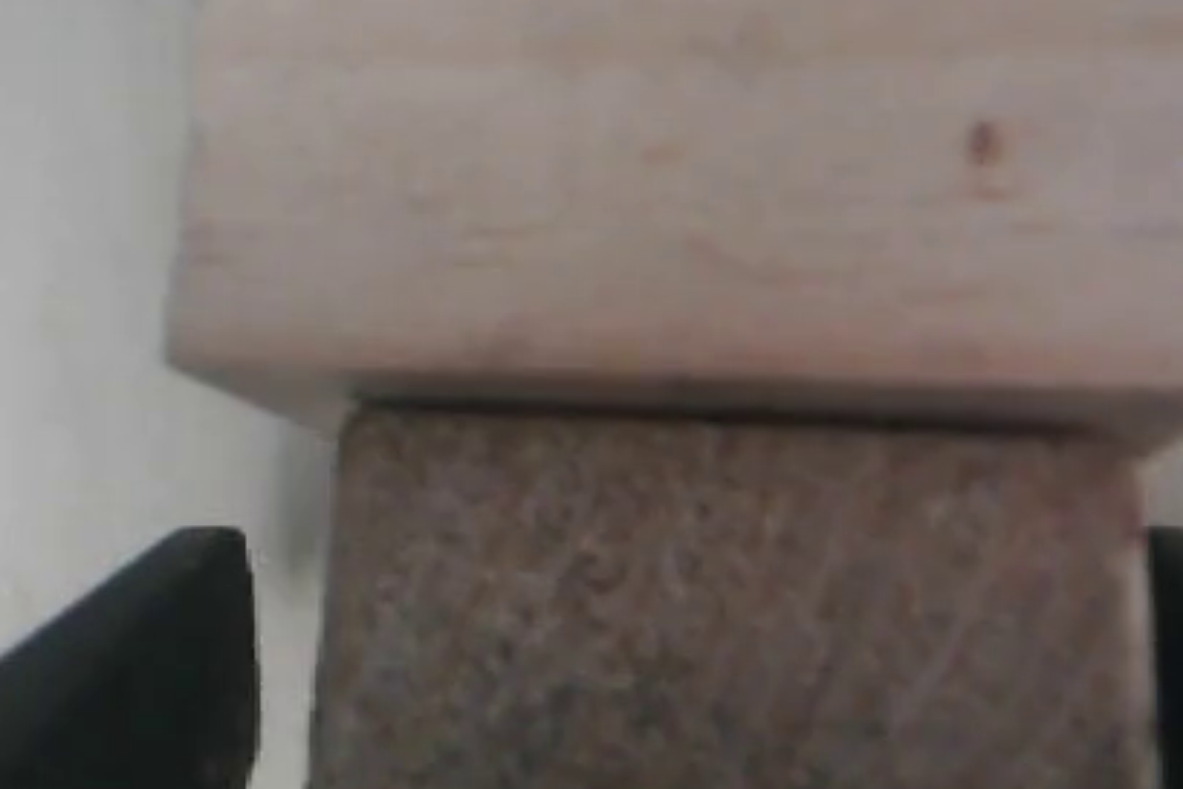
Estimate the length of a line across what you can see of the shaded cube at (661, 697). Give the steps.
Actual size ≈ 4.2 cm
Edges: (316, 697), (1152, 697)
Size in the image = 1152 - 316 = 836 px
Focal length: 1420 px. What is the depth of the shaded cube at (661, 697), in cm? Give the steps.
Depth = focal length · actual size / size in the image = 1420 · 4.2 / 836 = 7.1 cm
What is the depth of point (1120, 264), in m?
0.068
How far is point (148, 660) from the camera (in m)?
0.099
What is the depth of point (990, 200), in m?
0.070
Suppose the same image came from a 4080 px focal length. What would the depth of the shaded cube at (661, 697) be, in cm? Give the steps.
Depth = focal length · actual size / size in the image = 4080 · 4.2 / 836 = 20.5 cm
